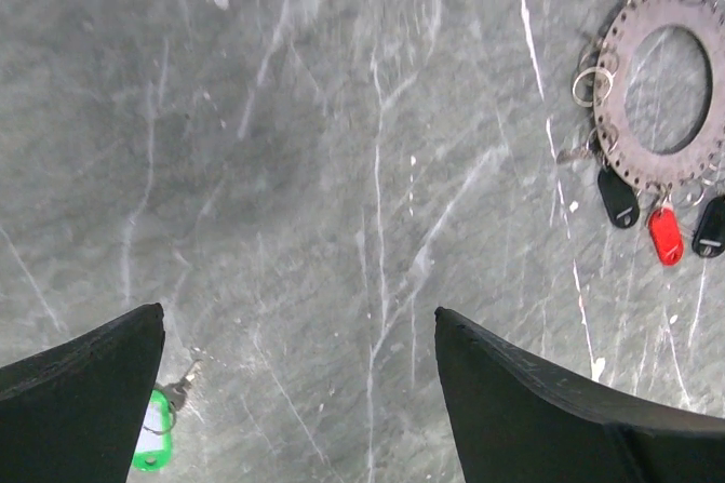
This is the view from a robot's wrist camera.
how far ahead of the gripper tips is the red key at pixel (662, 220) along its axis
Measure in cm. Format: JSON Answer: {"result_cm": 16}
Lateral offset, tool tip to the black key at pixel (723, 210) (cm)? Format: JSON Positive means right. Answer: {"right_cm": 31}
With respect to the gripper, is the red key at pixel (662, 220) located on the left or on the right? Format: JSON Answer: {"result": "right"}
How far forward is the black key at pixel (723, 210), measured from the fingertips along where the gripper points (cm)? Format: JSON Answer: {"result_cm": 17}
